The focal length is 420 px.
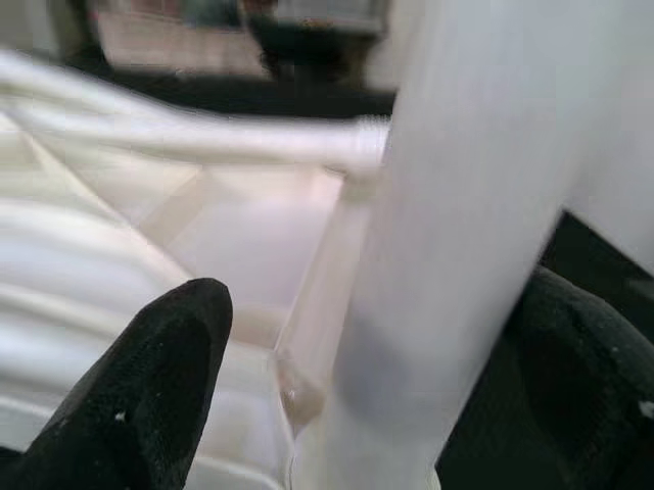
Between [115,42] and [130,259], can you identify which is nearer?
[130,259]

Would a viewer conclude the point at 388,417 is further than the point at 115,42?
No

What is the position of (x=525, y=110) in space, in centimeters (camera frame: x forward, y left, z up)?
(6.4, -3.1, 2.0)

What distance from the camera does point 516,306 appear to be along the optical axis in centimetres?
8.5

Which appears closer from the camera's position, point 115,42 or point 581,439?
point 581,439

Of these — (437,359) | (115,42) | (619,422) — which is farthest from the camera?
(115,42)

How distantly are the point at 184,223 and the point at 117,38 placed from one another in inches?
40.03

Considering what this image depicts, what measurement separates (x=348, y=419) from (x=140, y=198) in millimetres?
287

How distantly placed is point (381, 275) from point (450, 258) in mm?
15

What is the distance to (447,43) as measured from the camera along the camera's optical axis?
0.218 feet

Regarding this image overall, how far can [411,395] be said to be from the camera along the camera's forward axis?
8.9 cm

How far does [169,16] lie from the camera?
1072 mm

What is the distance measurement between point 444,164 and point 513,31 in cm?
2.2

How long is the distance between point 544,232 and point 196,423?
7.5cm

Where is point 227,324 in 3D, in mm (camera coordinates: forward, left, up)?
(97, 23, -19)

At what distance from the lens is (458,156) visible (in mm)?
69

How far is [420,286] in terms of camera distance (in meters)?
0.078

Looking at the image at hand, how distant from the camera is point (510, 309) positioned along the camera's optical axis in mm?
83

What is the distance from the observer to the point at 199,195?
1.139 ft

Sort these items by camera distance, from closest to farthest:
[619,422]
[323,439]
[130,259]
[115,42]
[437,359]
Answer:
[619,422]
[437,359]
[323,439]
[130,259]
[115,42]

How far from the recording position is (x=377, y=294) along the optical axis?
0.085 m

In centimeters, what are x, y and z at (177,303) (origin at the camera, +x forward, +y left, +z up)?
(8.0, 2.9, -1.2)

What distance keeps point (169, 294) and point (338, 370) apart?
0.145ft
